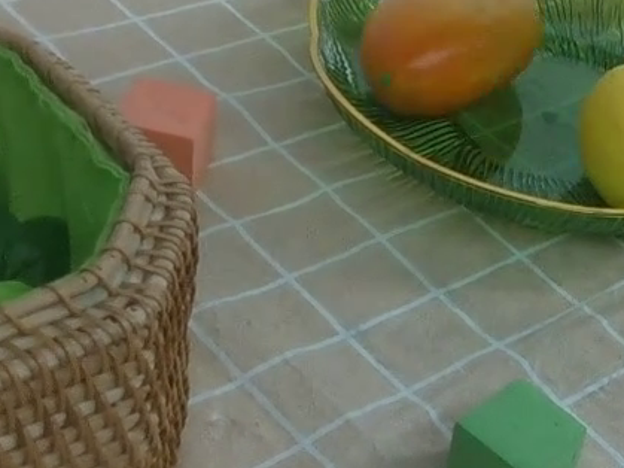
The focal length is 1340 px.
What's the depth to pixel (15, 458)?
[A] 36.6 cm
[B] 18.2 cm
[A] 36.6 cm
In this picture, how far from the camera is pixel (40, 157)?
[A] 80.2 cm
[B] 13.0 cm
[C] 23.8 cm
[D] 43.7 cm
[D] 43.7 cm
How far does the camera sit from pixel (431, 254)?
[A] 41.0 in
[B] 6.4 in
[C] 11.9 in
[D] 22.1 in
[D] 22.1 in
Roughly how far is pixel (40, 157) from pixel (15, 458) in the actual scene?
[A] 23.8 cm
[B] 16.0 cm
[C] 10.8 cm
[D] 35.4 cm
[C] 10.8 cm
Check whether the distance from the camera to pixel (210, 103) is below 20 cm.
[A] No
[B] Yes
[A] No
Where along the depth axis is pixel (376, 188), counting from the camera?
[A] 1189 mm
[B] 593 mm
[B] 593 mm
